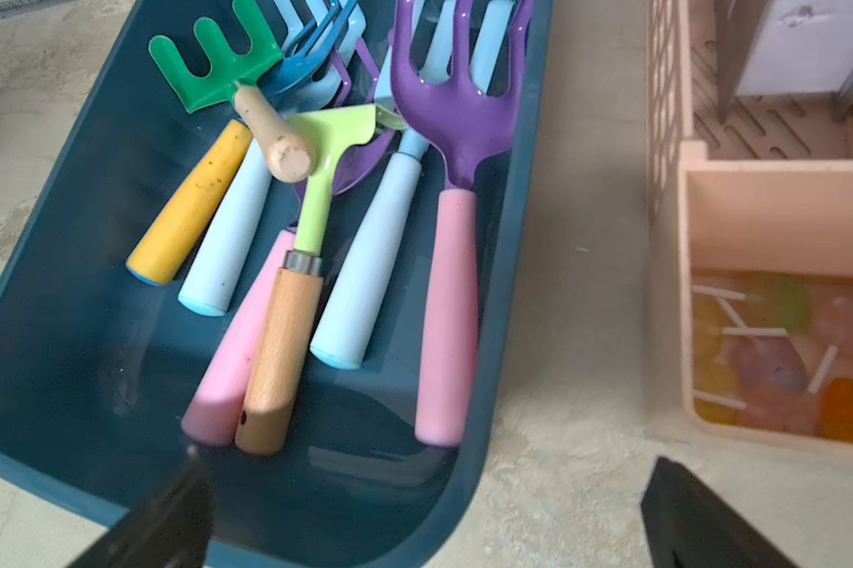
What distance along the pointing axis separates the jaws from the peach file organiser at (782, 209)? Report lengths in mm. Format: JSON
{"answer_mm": 64}
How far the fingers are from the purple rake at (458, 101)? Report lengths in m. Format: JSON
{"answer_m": 0.185}
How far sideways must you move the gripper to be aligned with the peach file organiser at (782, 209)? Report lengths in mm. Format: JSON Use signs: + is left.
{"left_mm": -102}
